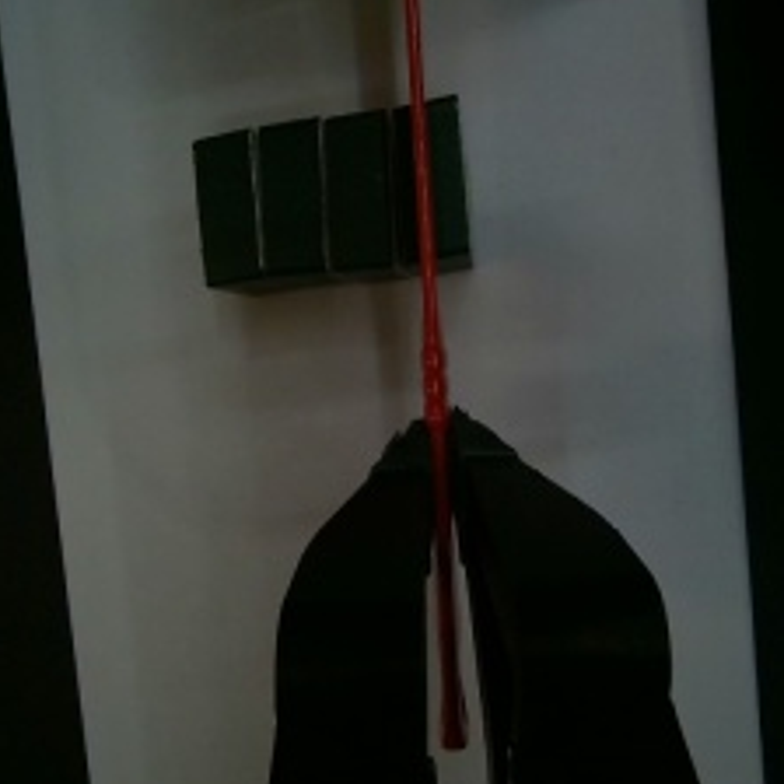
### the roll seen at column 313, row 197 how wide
2.2cm

